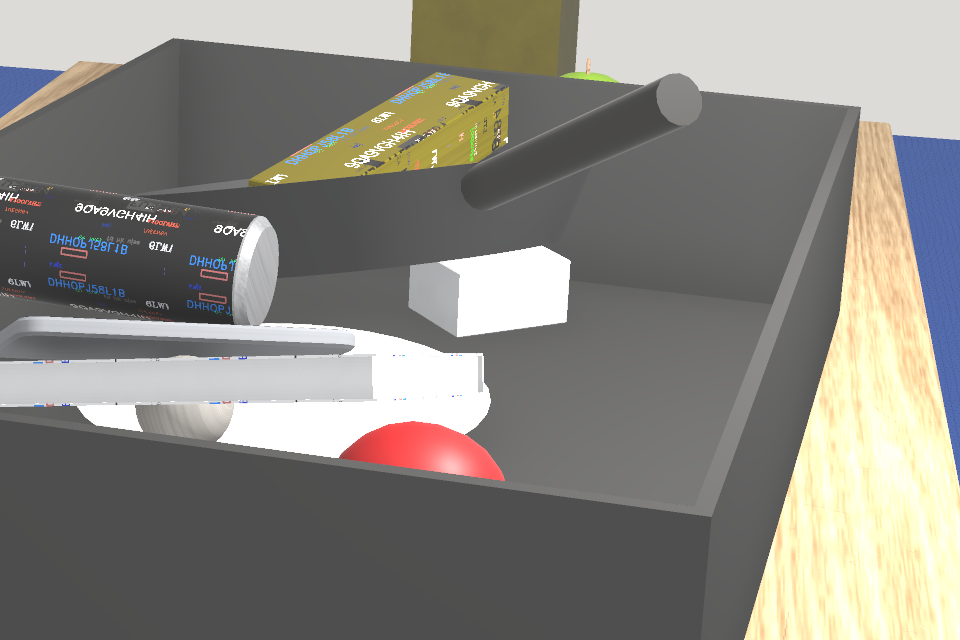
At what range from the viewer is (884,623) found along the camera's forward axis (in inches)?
37.16

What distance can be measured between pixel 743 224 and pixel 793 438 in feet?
0.891

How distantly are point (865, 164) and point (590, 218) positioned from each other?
1.263 ft

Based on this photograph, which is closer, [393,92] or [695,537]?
[695,537]

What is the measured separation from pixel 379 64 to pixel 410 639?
62.2 cm

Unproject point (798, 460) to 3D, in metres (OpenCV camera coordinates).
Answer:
(0.151, 0.066, 1.109)

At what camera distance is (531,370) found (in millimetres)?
1201

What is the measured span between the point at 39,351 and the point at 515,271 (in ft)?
1.054

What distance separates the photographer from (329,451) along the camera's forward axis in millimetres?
1071

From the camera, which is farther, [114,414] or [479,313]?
[479,313]

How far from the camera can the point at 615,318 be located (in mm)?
1289

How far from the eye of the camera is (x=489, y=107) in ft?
4.162

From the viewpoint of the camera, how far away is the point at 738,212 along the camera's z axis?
4.317 feet

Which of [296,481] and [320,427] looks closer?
[296,481]

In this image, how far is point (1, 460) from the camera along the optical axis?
0.785 metres

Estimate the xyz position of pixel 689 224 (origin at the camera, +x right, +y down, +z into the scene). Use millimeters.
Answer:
(118, -54, 1324)

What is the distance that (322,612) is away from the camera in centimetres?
77.4
